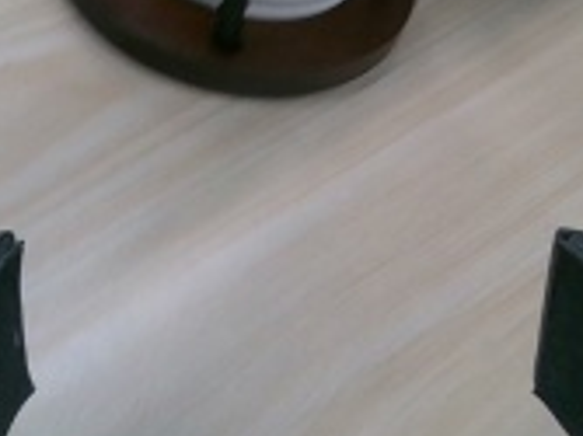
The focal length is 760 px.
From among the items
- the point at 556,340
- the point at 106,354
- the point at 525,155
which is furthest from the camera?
the point at 525,155

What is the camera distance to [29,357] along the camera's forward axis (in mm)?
146

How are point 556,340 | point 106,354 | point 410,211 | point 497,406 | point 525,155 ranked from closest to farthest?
1. point 556,340
2. point 106,354
3. point 497,406
4. point 410,211
5. point 525,155

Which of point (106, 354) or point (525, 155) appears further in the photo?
point (525, 155)

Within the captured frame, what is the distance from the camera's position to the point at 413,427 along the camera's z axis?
0.164 m

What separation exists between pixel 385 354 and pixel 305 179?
4.8 centimetres

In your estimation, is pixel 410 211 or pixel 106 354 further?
pixel 410 211

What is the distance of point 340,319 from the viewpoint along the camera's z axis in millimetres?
173

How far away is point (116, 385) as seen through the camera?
0.149m

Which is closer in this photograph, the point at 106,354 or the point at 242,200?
the point at 106,354

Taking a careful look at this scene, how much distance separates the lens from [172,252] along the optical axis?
16.9 centimetres

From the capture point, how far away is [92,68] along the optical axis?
0.190 meters

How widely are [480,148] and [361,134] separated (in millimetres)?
35

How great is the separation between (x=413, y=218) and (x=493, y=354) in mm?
38

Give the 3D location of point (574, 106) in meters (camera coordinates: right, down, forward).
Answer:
(0.084, -0.033, 0.237)

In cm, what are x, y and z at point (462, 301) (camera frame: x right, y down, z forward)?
(4.0, 2.0, 18.6)

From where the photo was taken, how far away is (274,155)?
0.192m

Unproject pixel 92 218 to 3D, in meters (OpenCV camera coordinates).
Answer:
(-0.045, 0.000, 0.167)

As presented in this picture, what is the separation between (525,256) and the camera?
19.9 cm

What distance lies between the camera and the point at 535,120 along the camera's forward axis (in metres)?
0.228

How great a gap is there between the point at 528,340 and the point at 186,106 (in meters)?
0.101

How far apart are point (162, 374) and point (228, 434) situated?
1.8cm
